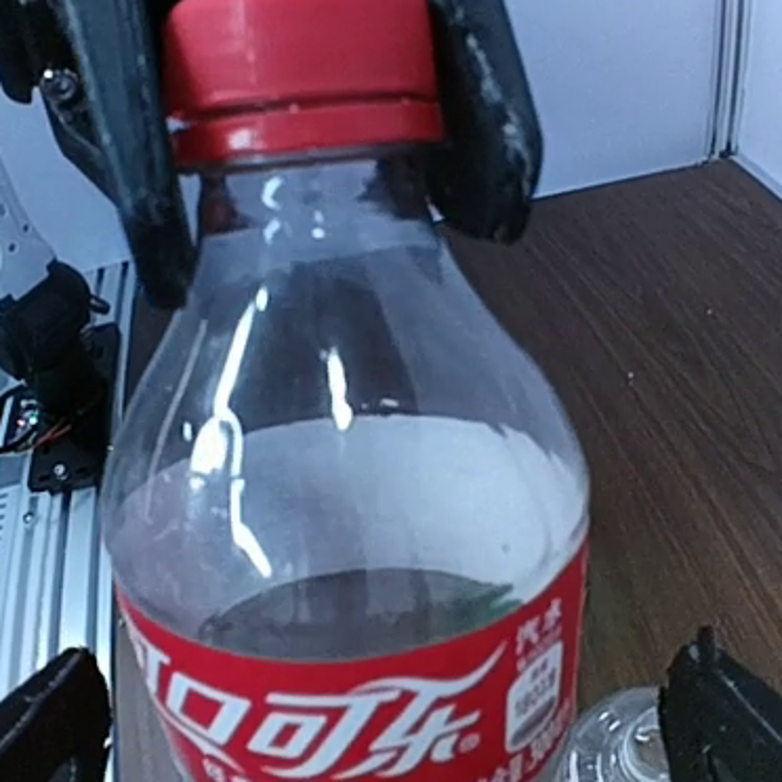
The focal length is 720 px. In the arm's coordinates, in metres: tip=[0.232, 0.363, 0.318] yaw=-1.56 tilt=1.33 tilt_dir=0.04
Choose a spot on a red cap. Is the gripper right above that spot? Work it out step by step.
Red cap: pixel (293, 62)
Where the gripper would land: (387, 697)
Offset right in the picture ≈ 0.002 m
Offset up in the picture ≈ 0.025 m
Picture right, in the arm's axes = (cos(yaw), sin(yaw)) = (cos(-1.56), sin(-1.56)) = (0.011, -1.000)
Picture up, in the arm's axes = (-sin(yaw), cos(yaw)) = (1.000, 0.011)
Move = offset right × picture right + offset up × picture up = 0.002 × (0.011, -1.000) + 0.025 × (1.000, 0.011) = (0.025, -0.002) m
New position = tip + move = (0.232, 0.363) + (0.025, -0.002) = (0.257, 0.361) m
Distance to move = √(0.025² + (-0.002)²) = 0.025 m
Lined up (within 0.02 m)? 0.025 ≥ 0.02, so no
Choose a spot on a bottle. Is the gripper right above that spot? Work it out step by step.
Bottle: pixel (350, 482)
Where the gripper would land: (387, 697)
Offset right in the picture ≈ 0.003 m
Offset up in the picture ≈ 0.003 m
Picture right, in the arm's axes = (cos(yaw), sin(yaw)) = (cos(-1.56), sin(-1.56)) = (0.011, -1.000)
Picture up, in the arm's axes = (-sin(yaw), cos(yaw)) = (1.000, 0.011)
Move = offset right × picture right + offset up × picture up = 0.003 × (0.011, -1.000) + 0.003 × (1.000, 0.011) = (0.003, -0.003) m
New position = tip + move = (0.232, 0.363) + (0.003, -0.003) = (0.235, 0.360) m
Distance to move = √(0.003² + (-0.003)²) = 0.004 m
Lined up (within 0.02 m)? 0.004 < 0.02, so yes
